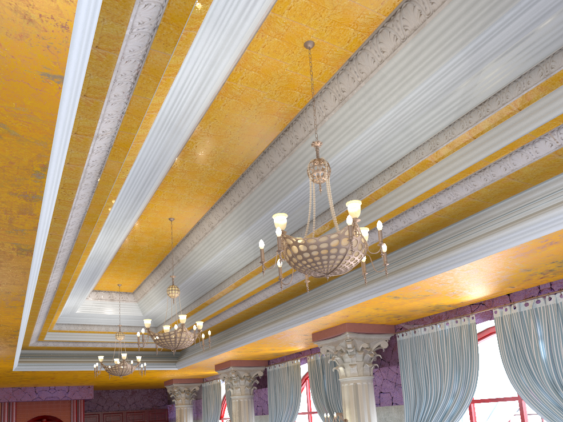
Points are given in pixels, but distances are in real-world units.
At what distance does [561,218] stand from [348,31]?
2.41m

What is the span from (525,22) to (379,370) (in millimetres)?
6153

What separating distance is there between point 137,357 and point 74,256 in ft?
16.8

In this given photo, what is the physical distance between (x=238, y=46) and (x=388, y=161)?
2.05 meters

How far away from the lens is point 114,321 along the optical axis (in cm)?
1179

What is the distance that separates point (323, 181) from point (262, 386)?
30.6 feet

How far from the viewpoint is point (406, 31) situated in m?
4.44

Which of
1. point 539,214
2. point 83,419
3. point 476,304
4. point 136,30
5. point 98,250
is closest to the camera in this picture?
point 136,30

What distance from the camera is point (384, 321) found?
8009 mm

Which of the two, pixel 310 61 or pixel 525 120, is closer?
pixel 525 120

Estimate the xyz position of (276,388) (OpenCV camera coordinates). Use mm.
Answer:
(-112, 4236, 11293)

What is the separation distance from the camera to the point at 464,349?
22.6 ft

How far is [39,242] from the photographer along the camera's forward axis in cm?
398

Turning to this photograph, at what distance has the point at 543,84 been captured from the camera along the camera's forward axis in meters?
4.02

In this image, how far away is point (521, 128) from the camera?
4249 millimetres

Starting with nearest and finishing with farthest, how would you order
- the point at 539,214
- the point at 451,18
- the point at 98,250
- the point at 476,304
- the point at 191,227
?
the point at 451,18 → the point at 539,214 → the point at 476,304 → the point at 98,250 → the point at 191,227

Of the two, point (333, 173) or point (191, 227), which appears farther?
point (191, 227)

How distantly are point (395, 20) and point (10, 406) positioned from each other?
16027 millimetres

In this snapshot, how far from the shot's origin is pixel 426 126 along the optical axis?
16.0ft

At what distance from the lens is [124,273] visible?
404 inches

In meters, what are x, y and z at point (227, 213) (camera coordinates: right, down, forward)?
(-0.78, 0.05, 7.33)

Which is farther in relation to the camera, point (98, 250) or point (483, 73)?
point (98, 250)

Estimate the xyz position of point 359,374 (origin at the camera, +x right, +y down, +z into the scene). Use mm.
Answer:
(1329, 2717, 7935)
